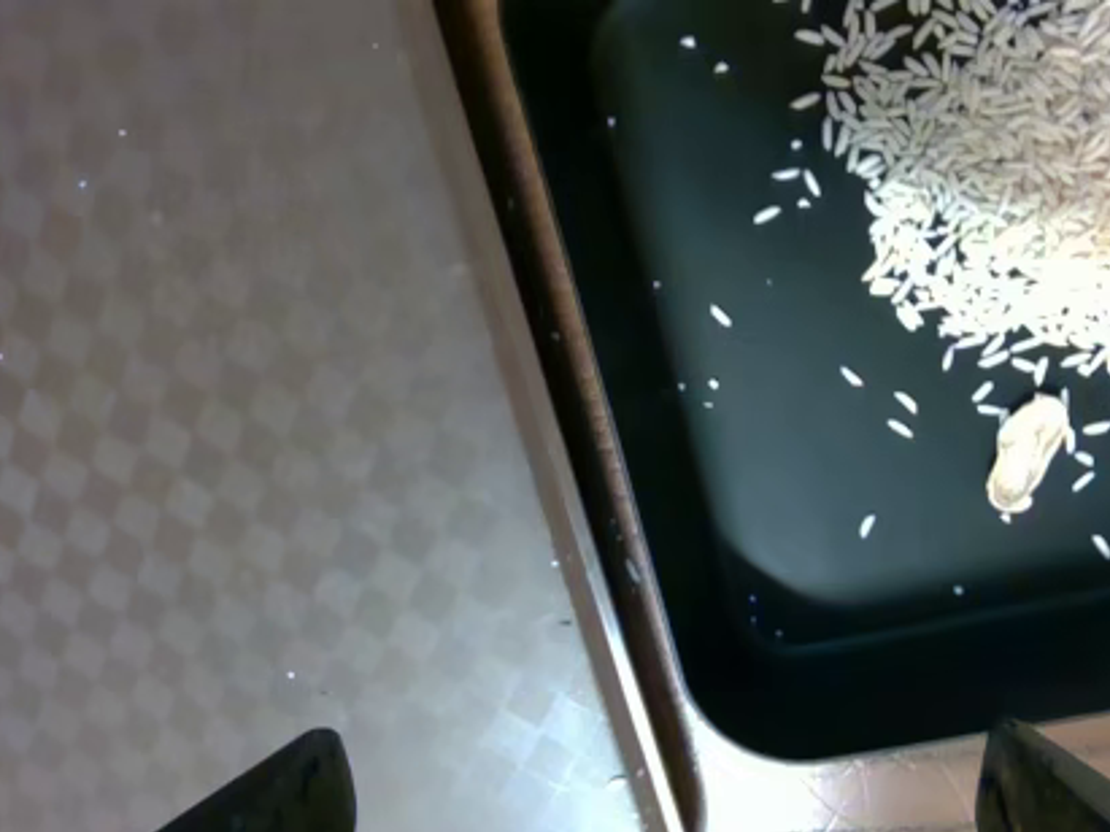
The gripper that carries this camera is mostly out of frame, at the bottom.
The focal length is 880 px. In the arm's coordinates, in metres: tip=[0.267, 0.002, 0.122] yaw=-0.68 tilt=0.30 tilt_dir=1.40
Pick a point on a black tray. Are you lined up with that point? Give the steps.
Black tray: at (954, 622)
Going straight down, the gripper lands at: (726, 535)
Error right in the picture ≈ 0.057 m
Error up in the picture ≈ -0.020 m
Picture right, in the arm's axes = (cos(yaw), sin(yaw)) = (cos(-0.68), sin(-0.68)) = (0.778, -0.629)
Picture up, in the arm's axes = (-sin(yaw), cos(yaw)) = (0.629, 0.778)
Move = error right × picture right + error up × picture up = 0.057 × (0.778, -0.629) + (-0.020) × (0.629, 0.778) = (0.032, -0.051) m
New position = tip + move = (0.267, 0.002) + (0.032, -0.051) = (0.299, -0.049) m
Distance to move = √(0.032² + (-0.051)²) = 0.060 m
Lined up (within 0.02 m)? 0.060 ≥ 0.02, so no
